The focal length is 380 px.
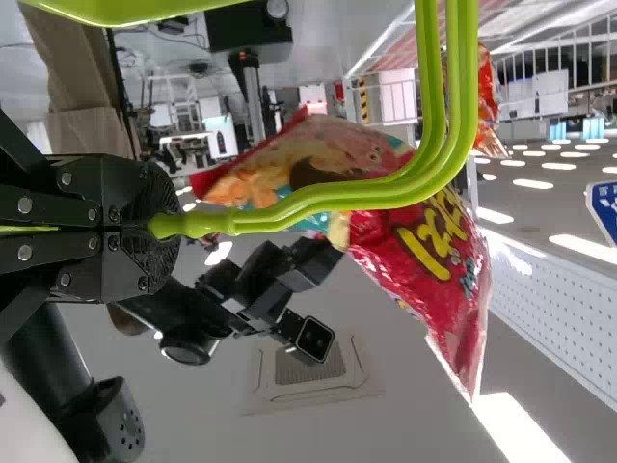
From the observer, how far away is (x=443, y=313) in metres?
0.237

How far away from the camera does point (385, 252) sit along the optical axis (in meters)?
0.238

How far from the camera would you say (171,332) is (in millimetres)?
411

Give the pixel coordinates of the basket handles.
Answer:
[318, 202]

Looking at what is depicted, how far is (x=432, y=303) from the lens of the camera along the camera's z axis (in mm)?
236

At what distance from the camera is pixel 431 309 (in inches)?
9.28

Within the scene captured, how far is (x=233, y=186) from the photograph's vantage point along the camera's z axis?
0.813 ft

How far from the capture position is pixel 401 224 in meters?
0.241

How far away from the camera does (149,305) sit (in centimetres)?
41.6
